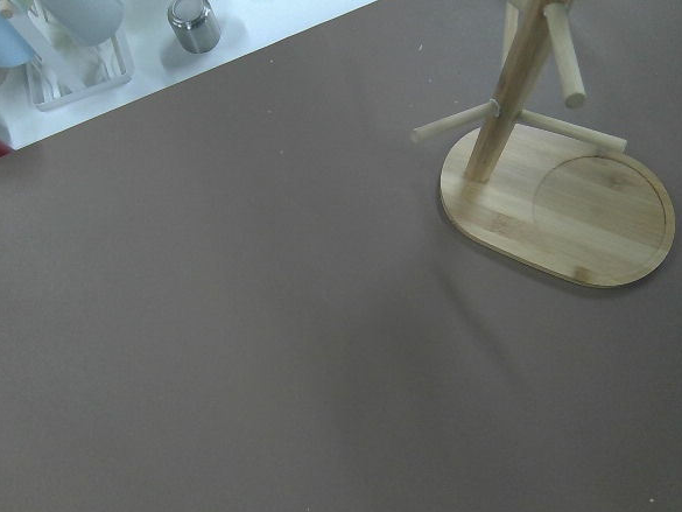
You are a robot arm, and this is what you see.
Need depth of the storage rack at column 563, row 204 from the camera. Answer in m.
Approximately 0.514 m
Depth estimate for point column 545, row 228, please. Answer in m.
Approximately 0.509 m
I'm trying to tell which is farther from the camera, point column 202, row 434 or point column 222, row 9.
Point column 222, row 9
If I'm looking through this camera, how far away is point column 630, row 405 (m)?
Approximately 0.467 m
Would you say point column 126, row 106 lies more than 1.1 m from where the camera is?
No
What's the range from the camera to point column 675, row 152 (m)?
Approximately 0.531 m
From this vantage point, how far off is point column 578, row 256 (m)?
Approximately 0.500 m
